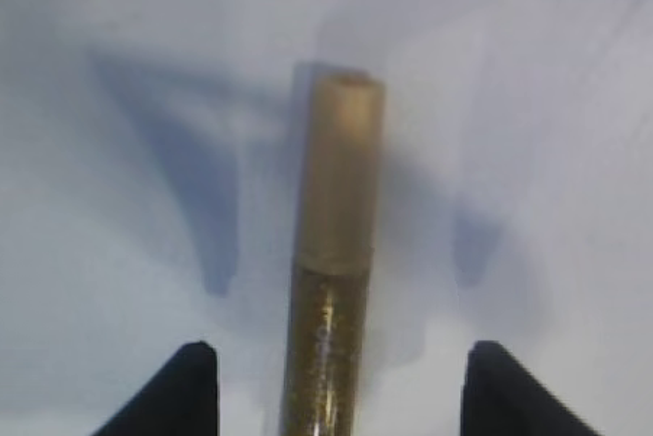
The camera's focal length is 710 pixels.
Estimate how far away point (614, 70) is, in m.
0.120
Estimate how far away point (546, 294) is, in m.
0.135
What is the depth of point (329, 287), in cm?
12.0
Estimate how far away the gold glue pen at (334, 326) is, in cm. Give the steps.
Actual span ≈ 1.3 cm
Opposite edges: (290, 322), (362, 329)
Apparent span = sqrt((362 - 290)^2 + (329 - 322)^2) = 72 px
Distance from the camera = focal length * actual span / apparent span = 710 * 1.3 / 72 = 12.8 cm
